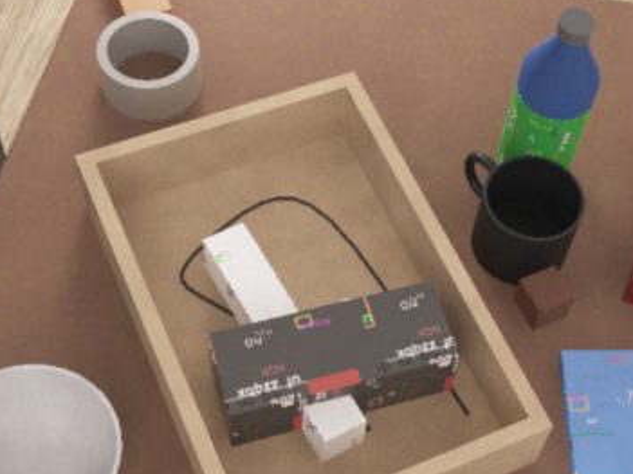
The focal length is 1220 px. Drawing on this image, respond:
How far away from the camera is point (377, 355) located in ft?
3.176

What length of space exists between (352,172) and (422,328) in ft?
0.716

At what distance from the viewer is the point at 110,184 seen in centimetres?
108.7

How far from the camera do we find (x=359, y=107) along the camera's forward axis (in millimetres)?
1095

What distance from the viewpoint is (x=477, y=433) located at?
3.310ft

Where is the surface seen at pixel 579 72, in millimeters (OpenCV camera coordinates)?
(218, -136, 998)

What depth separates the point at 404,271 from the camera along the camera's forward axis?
1.090 metres

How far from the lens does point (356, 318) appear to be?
0.986m

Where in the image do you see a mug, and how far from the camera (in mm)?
(527, 209), 1128 mm

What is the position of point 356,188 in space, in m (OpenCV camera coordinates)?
(0.037, -0.045, 1.136)

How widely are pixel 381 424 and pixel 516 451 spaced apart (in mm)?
121

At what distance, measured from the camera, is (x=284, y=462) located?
0.991 meters

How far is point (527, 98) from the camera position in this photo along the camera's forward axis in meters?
1.029
